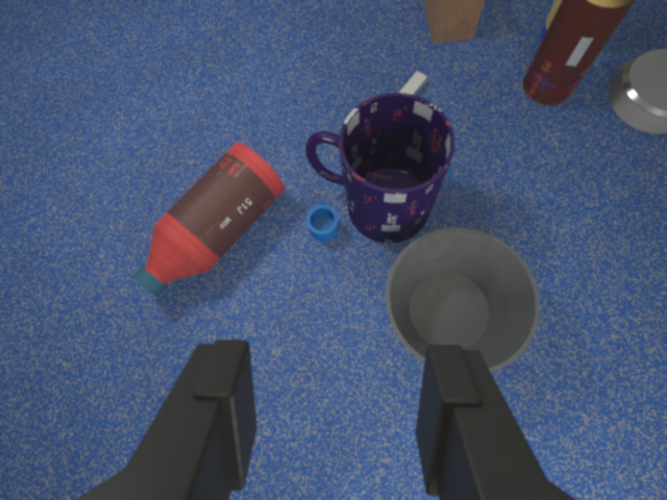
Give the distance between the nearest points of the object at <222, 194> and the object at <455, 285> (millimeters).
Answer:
139 millimeters
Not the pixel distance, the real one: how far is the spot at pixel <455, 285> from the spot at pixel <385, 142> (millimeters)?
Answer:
152 millimeters
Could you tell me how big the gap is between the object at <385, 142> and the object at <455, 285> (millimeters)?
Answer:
19 millimeters
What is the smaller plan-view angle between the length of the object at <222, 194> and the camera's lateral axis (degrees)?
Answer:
50 deg
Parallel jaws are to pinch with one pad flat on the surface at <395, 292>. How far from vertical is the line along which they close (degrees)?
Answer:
69 deg
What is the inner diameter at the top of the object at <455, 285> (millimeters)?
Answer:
115 millimeters
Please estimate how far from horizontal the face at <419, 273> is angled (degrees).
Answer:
68 deg
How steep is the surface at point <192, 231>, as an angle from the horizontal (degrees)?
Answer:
24 deg
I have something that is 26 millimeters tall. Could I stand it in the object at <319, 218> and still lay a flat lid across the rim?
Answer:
No
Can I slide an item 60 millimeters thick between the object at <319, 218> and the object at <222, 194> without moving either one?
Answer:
No
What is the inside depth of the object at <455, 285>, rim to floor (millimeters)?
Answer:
55 millimeters
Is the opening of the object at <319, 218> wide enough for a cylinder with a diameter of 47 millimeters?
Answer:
No
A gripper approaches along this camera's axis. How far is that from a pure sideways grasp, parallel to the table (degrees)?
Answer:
71 deg
